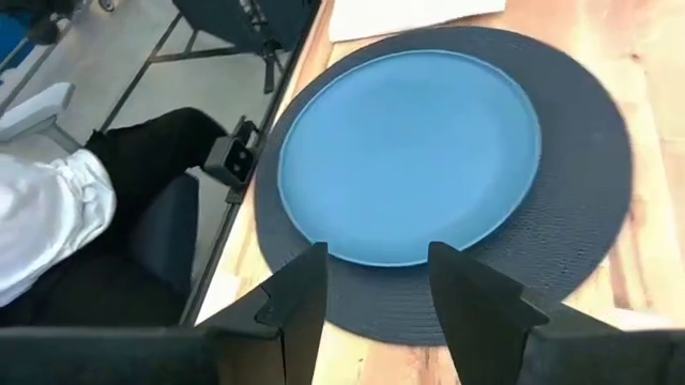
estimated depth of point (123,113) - 86.1 inches
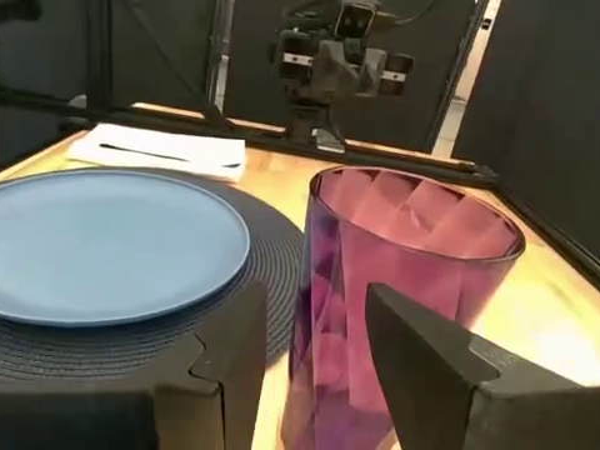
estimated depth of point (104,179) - 18.4 inches
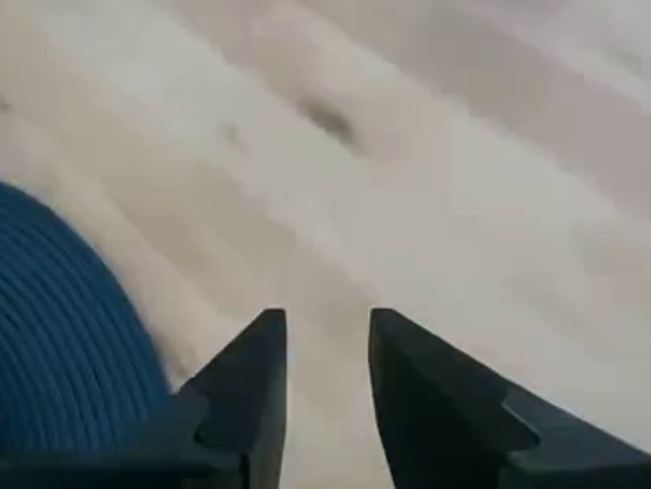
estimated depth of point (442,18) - 10.6 inches
